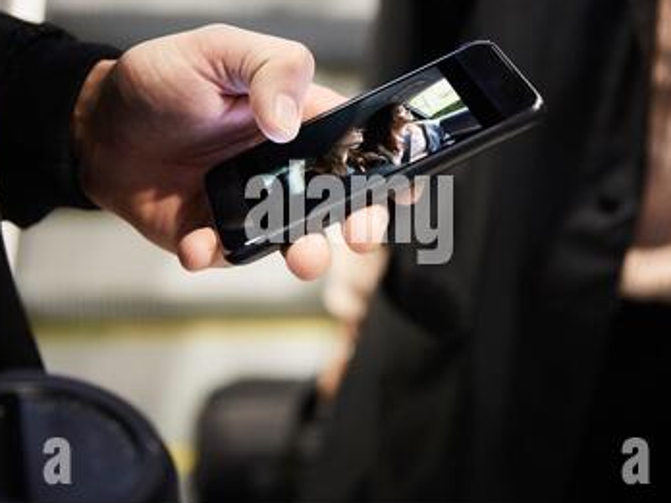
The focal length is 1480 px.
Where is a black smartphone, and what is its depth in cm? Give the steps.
Location: (375, 145)
Opposite edges: (213, 214), (521, 76)
Span in the image = sqrt((521 - 213)^2 + (214 - 76)^2) = 338 px
Physical span: about 13.2 cm
Distance = focal length * physical span / span in the image = 1480 * 13.2 / 338 = 57.8 cm
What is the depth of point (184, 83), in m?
0.561
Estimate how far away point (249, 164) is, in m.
0.574
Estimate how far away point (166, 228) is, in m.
0.602
